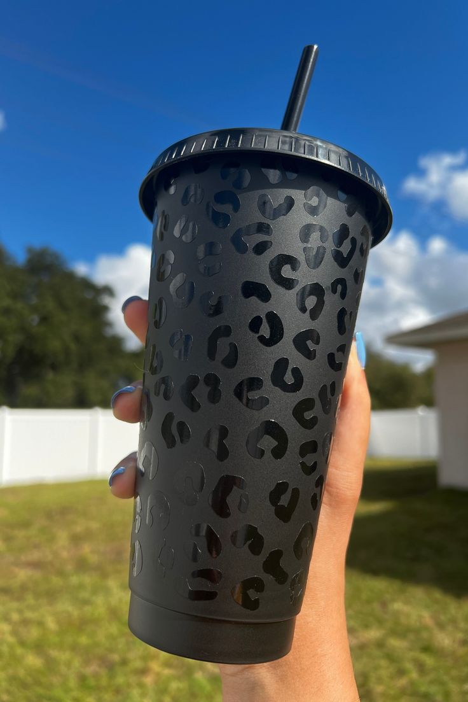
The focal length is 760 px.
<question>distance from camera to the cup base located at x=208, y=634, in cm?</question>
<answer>approx. 28.6 centimetres</answer>
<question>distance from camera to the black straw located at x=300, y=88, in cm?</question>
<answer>approx. 33.0 centimetres</answer>
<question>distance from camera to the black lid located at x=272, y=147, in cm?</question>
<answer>approx. 28.5 centimetres</answer>
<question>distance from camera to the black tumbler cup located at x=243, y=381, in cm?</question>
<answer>approx. 28.8 centimetres</answer>
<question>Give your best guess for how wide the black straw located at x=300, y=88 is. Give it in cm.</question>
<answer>approx. 0.7 centimetres</answer>
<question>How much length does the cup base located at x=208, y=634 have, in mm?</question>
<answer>approx. 62 millimetres</answer>
